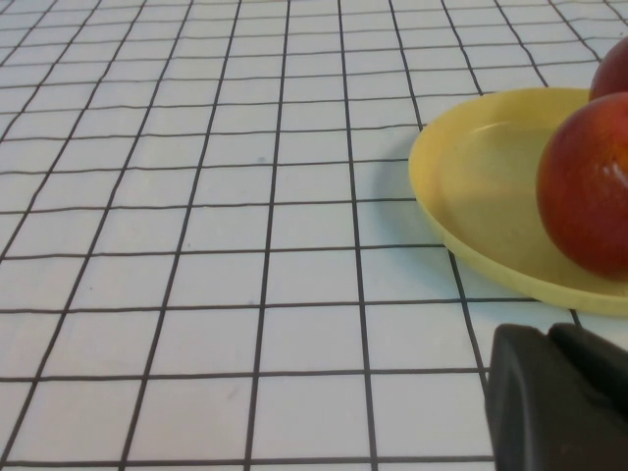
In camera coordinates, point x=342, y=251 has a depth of 306 millimeters.
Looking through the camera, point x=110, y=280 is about 301 millimeters away.
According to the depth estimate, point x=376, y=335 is 264 millimeters from the camera.
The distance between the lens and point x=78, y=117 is 426 millimeters.
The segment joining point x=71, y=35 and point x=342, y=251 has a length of 378 millimeters.
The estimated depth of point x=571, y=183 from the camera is 250 millimeters.
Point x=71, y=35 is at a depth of 536 millimeters.
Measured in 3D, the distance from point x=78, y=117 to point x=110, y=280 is 178 millimeters.
